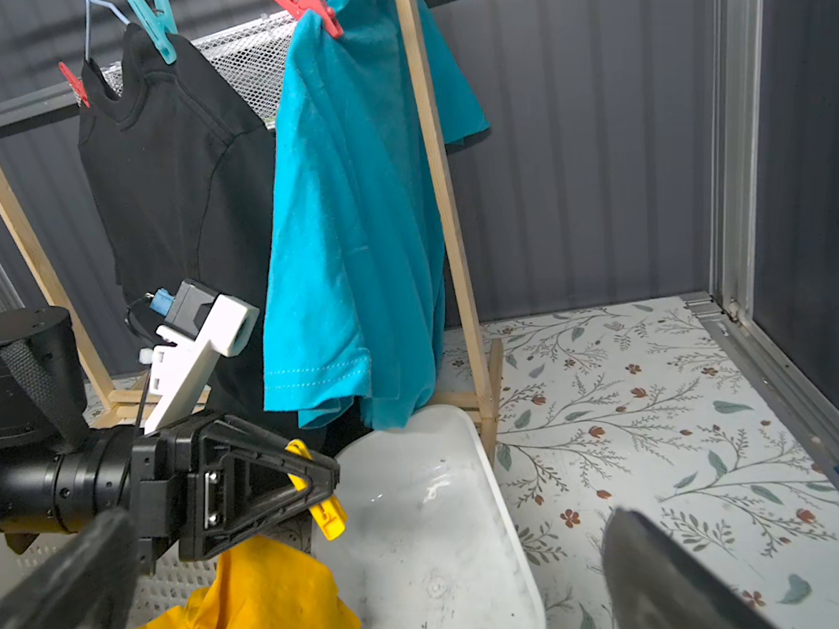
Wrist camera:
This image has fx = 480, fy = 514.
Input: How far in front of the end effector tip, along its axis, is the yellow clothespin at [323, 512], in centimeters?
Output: 14.4
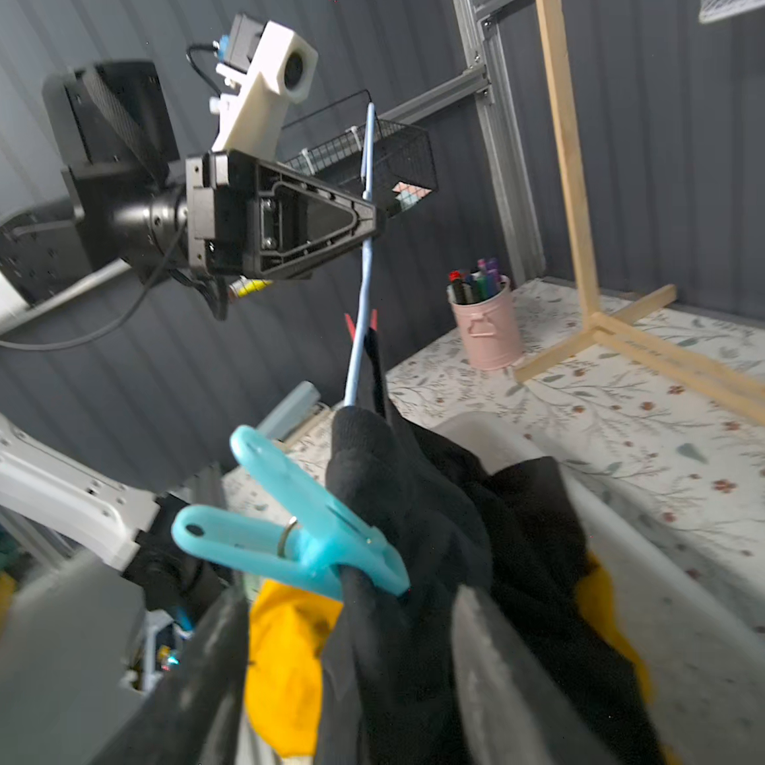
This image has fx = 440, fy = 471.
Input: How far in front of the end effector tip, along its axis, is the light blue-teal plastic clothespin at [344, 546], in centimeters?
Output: 1.3
